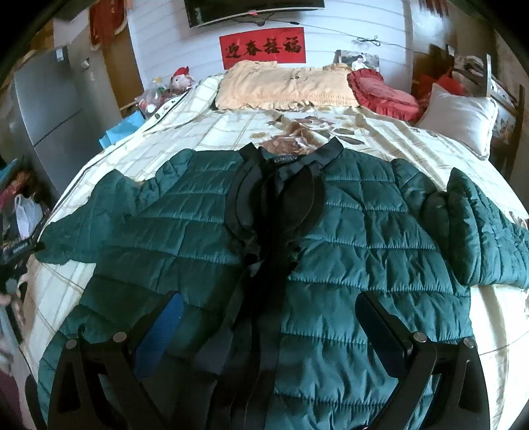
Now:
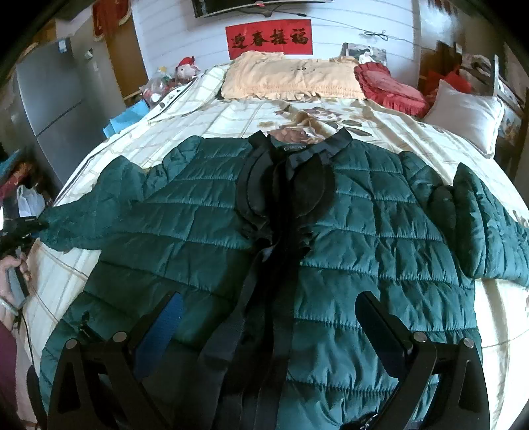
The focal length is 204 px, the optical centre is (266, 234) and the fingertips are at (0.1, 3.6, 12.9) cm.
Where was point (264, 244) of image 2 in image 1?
[252, 260]
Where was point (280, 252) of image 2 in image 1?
[267, 267]
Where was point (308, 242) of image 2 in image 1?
[296, 256]
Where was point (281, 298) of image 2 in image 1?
[268, 313]
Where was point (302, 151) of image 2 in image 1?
[292, 163]
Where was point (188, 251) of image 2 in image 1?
[179, 267]
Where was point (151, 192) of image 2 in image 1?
[144, 206]
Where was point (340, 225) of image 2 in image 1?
[329, 238]
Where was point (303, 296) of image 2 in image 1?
[290, 311]
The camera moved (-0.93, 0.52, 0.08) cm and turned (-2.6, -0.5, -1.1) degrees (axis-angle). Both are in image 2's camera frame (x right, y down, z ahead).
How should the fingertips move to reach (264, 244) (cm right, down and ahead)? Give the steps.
In image 1: (252, 260)
Lens distortion: small
Without the rotation = (252, 260) rotated by (2.6, 0.5, 1.1) degrees = (253, 250)
Shift in x = 253 − 264 = -11 px
Pixels from centre = 253 − 266 = -13 px
Depth = (focal length × move right − pixels from centre × move ahead) / shift = (204 × (-0.93) − (-13) × 0.08) / (-11) = (-189.72 − (-1.04)) / (-11) = -188.68 / (-11) = 17.2 cm
Right of the camera = (x − centre x) × depth / focal length = (264 − 266) × 17.2 / 204 = -0.2 cm
Down from the camera = (y − centre y) × depth / focal length = (244 − 234) × 17.2 / 204 = 0.8 cm
Offset = (right, down, depth) − fingertips = (-0.2, 0.8, 17.2) − (0.1, 3.6, 12.9) = (-0.3, -2.8, 4.3) cm
Is that point where the fingertips would close? no
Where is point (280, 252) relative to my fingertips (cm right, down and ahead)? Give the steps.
In image 1: (267, 267)
Lens distortion: too large to triangulate
Depth by eye ≈ 17.3 cm
Right of the camera = (x − centre x) × depth / focal length = (280 − 266) × 17.3 / 204 = 1.2 cm
Down from the camera = (y − centre y) × depth / focal length = (252 − 234) × 17.3 / 204 = 1.5 cm
Offset = (right, down, depth) − fingertips = (1.2, 1.5, 17.3) − (0.1, 3.6, 12.9) = (1.1, -2.1, 4.4) cm
Is that point where the fingertips would close? no
